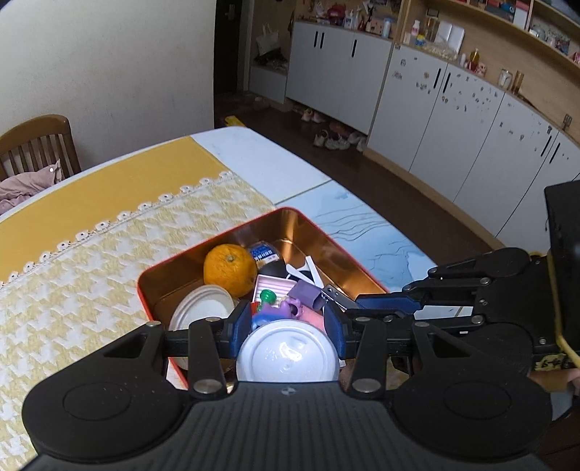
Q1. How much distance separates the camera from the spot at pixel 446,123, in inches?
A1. 56.3 in.

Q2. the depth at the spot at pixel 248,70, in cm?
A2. 257.4 cm.

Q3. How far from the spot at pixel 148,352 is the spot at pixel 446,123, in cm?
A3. 191.1 cm.

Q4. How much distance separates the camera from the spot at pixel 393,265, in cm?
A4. 34.3 cm.

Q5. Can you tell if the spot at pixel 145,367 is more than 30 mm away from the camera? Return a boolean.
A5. True

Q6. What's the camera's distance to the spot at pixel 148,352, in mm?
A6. 72 mm.

